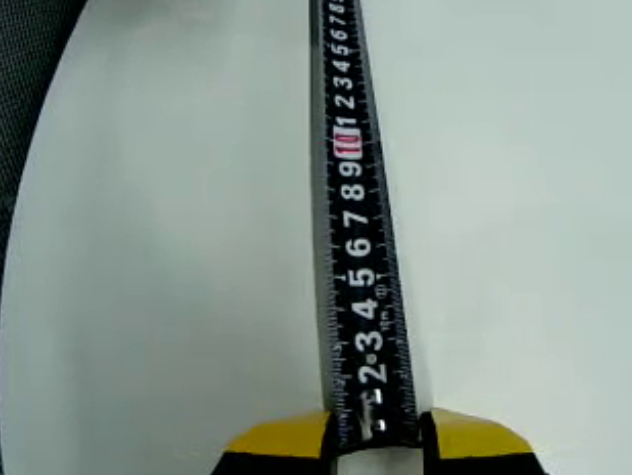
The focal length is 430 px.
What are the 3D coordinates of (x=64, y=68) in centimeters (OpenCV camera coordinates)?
(-14.9, -9.3, 20.7)

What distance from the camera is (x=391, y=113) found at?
0.544 feet

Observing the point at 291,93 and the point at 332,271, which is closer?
the point at 332,271

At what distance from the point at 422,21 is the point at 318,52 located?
0.181 ft

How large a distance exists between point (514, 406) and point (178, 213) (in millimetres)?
137

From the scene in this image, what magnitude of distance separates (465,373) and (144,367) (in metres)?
0.109

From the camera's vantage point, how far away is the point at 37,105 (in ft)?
0.722

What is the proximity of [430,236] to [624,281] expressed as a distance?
0.076 metres

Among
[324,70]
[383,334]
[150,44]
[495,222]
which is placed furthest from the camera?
[150,44]

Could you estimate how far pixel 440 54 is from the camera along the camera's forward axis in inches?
6.89

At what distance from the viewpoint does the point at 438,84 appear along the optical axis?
0.169 meters

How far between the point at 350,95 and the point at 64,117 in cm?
14.8

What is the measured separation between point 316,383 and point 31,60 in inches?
10.21

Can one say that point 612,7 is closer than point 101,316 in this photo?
No

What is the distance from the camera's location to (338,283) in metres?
0.132

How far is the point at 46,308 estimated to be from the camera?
155 mm

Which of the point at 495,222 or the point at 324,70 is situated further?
the point at 324,70

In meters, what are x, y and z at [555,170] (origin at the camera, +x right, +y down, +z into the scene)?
(0.092, -0.025, 0.148)

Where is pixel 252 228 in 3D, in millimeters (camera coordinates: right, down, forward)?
(-23, -3, 155)

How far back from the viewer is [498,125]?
6.22 inches

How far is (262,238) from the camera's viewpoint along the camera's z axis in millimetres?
153

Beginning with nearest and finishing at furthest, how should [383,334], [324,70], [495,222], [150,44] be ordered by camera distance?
[383,334] < [495,222] < [324,70] < [150,44]

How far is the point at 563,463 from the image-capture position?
4.38 inches
